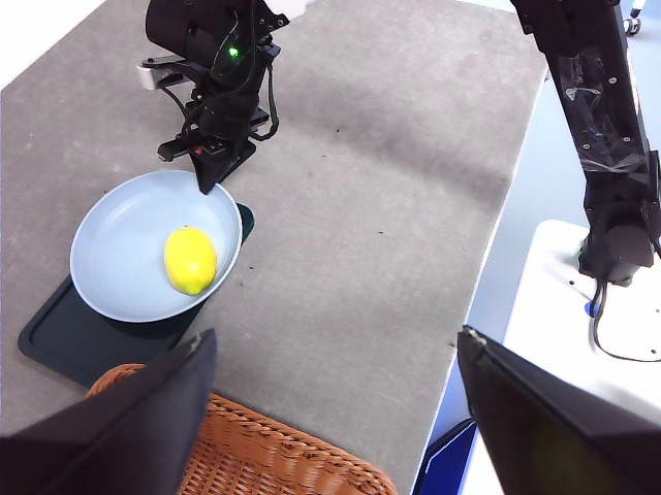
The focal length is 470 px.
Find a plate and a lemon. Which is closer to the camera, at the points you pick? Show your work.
Plate: pixel (125, 242), depth ≈ 58.6 cm
Lemon: pixel (191, 259), depth ≈ 50.8 cm
Depths: 50.8 < 58.6
Answer: lemon
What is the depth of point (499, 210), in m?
0.60
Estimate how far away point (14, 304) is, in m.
0.55
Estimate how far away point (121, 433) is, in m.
0.08
